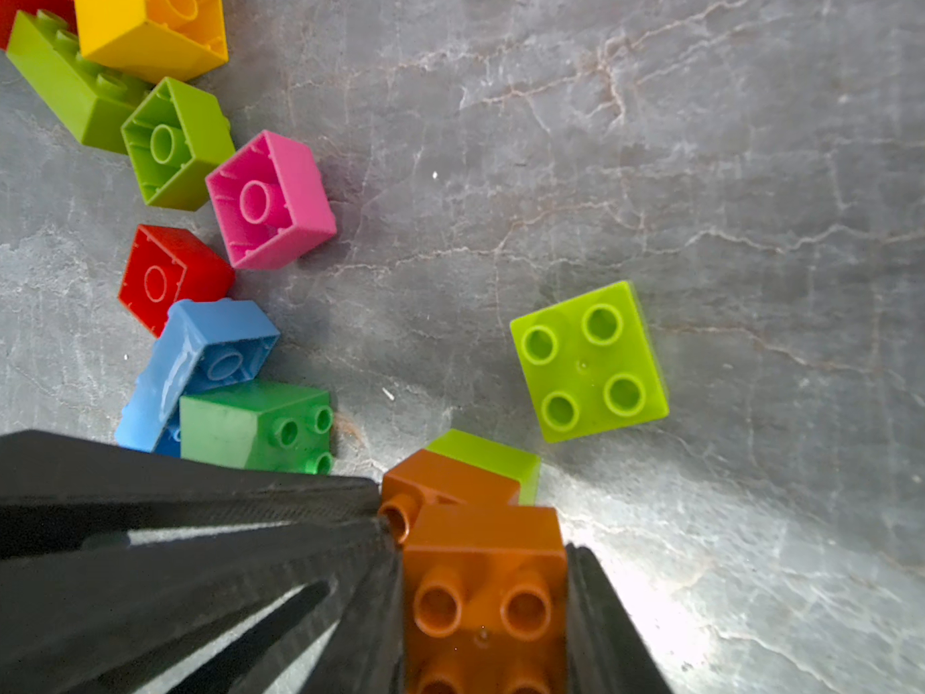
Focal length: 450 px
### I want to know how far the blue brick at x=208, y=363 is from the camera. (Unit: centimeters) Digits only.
16.1

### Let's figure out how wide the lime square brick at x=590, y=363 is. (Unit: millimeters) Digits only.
32

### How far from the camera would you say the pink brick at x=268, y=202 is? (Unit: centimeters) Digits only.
14.7

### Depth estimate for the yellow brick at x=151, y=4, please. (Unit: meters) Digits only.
0.153

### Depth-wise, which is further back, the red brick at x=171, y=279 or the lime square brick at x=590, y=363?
red brick

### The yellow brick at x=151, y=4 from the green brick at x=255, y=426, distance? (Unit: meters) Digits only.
0.138

